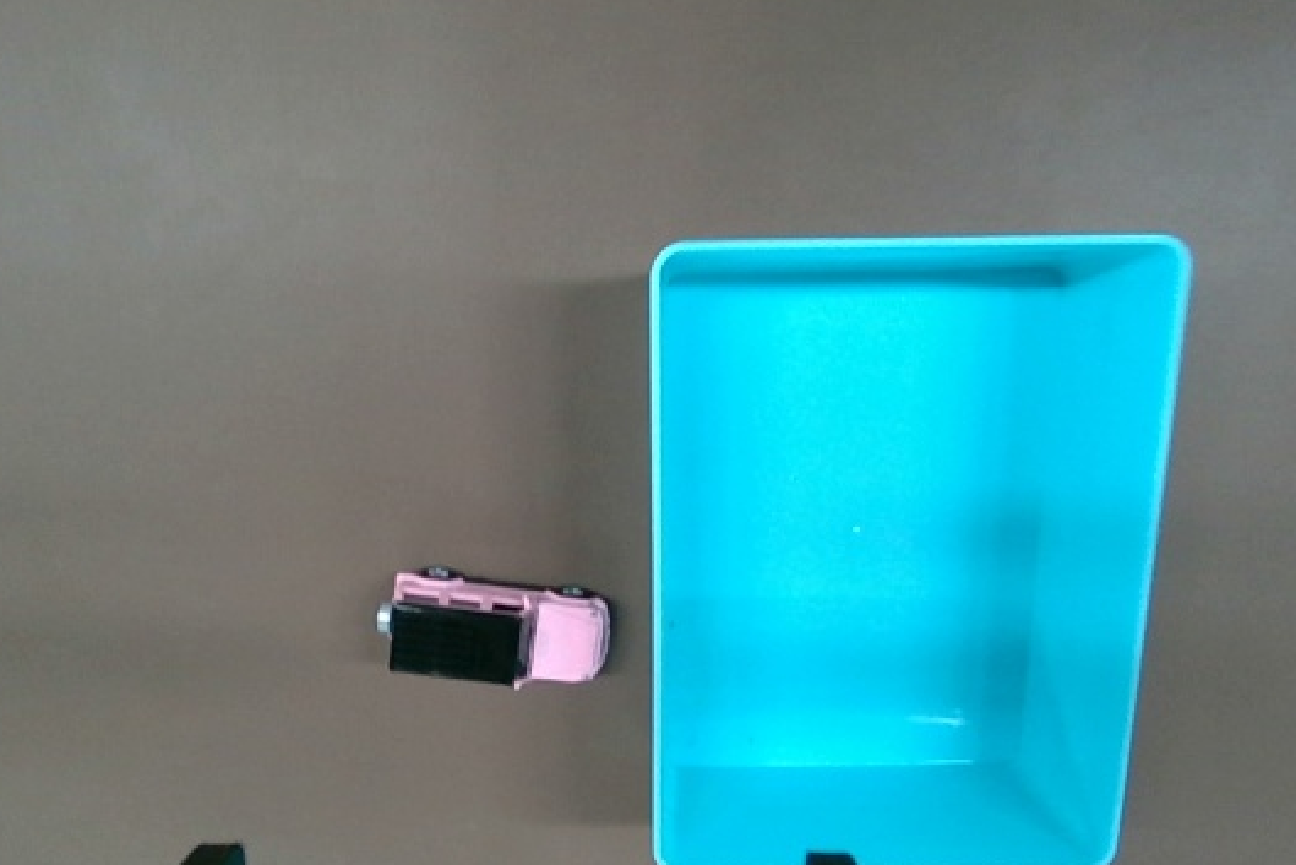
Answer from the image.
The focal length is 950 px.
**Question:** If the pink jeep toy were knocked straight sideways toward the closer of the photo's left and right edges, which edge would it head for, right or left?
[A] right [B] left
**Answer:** [B] left

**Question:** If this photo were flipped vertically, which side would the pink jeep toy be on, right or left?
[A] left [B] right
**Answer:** [A] left

